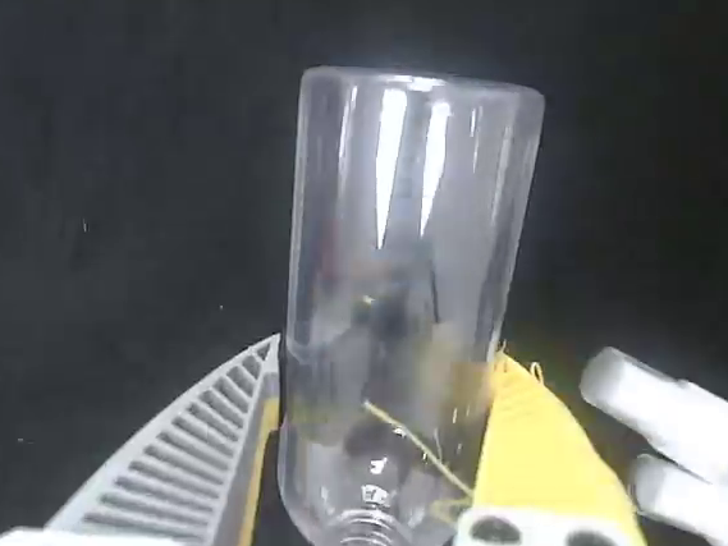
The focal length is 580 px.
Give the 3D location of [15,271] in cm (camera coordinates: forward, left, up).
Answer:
(17.1, 10.3, 0.0)

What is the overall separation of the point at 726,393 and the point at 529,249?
0.074m

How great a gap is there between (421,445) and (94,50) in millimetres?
138

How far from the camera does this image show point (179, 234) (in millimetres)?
169

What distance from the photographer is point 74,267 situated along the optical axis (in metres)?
0.171

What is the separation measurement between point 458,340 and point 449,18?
0.323 feet

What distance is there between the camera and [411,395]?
103mm

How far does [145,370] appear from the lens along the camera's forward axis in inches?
6.93

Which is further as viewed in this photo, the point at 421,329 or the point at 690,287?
the point at 690,287

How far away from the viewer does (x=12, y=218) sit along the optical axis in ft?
0.554

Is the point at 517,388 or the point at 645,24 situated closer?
the point at 517,388

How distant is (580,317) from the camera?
0.562 feet

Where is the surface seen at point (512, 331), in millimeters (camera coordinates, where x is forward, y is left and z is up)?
(172, -44, -17)

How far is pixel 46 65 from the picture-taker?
162mm

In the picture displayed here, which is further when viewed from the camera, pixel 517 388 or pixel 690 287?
pixel 690 287

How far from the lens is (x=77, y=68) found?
16.2cm

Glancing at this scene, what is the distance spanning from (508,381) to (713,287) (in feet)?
0.293

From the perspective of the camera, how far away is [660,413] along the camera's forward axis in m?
0.162

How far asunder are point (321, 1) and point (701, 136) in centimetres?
11.1

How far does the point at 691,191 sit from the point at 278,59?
121 millimetres

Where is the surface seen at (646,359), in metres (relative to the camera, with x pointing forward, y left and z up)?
(0.173, -0.083, -0.026)
